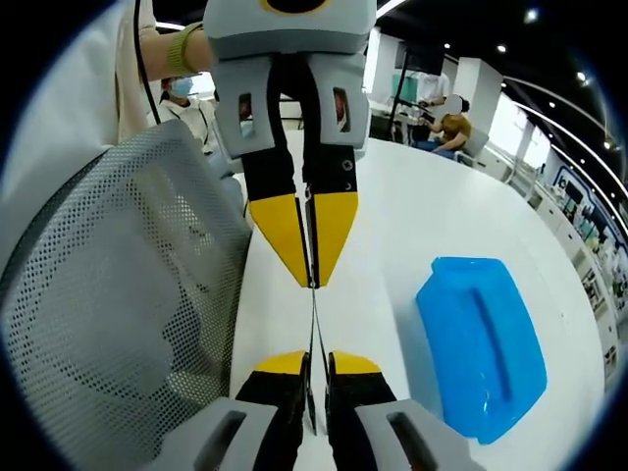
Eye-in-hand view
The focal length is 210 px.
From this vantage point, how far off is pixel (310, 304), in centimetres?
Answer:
17.8
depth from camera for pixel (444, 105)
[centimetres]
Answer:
143.8
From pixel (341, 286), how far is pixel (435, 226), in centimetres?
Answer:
20.0
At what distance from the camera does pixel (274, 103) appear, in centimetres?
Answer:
8.1
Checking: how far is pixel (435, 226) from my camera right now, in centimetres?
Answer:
28.6
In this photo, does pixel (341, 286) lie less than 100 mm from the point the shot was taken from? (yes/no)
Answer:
No
